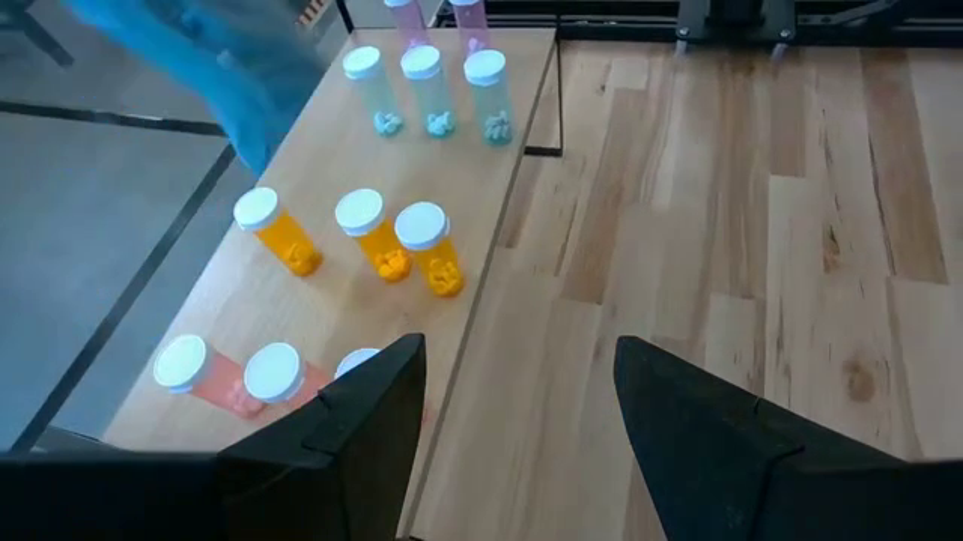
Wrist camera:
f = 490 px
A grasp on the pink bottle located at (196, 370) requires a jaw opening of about 1 in.
